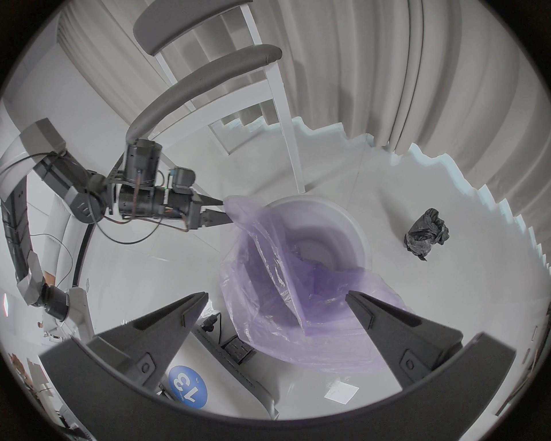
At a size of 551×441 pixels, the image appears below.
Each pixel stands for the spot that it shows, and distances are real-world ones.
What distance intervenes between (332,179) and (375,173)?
177 millimetres

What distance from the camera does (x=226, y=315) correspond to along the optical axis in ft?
1.459

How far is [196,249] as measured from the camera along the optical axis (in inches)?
22.85

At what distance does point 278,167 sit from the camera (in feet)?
2.060

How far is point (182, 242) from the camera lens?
24.37 inches

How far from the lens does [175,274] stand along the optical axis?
1.849 feet

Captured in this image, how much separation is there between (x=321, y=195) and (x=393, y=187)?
0.922 feet

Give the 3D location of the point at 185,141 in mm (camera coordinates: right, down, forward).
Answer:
(-746, -663, 1035)

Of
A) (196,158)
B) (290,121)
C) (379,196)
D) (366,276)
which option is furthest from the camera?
(196,158)

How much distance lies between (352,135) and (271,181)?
0.413 metres

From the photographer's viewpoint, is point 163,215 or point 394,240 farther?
point 394,240

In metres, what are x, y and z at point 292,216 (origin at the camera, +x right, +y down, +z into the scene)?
(0.037, -0.011, 0.313)

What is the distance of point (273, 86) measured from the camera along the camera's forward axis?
0.715ft

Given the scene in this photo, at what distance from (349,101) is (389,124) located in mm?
172

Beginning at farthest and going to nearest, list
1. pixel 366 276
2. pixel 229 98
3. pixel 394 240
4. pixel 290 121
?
pixel 394 240 → pixel 290 121 → pixel 229 98 → pixel 366 276

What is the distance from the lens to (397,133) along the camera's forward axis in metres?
0.401

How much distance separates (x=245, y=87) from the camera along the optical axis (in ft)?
0.702

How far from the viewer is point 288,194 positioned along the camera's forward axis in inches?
22.17

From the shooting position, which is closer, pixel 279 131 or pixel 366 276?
pixel 366 276

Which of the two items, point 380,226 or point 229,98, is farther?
point 380,226

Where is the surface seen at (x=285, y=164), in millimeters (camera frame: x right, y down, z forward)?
(44, -249, 627)

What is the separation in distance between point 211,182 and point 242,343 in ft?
2.285

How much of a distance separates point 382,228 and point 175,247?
856 millimetres
